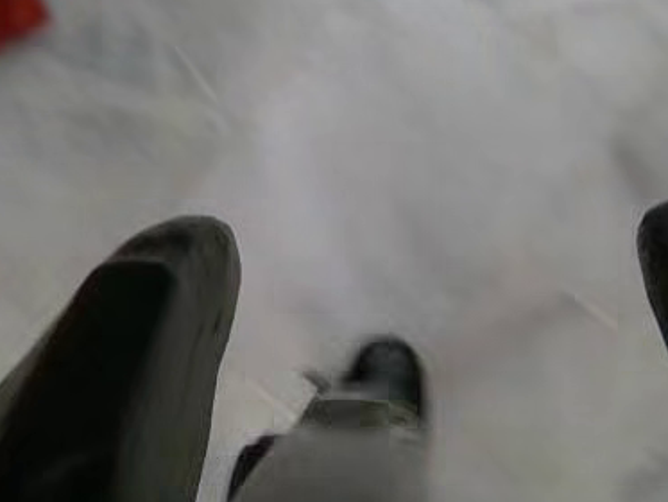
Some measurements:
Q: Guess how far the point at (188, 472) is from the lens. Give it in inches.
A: approx. 3.0 inches
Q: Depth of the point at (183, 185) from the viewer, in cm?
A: approx. 66.7 centimetres
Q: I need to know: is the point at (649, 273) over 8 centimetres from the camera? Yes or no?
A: yes
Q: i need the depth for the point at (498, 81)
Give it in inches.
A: approx. 24.6 inches
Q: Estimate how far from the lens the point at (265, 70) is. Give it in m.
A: approx. 0.648 metres
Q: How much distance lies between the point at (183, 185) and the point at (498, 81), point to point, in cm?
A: approx. 30.0 centimetres
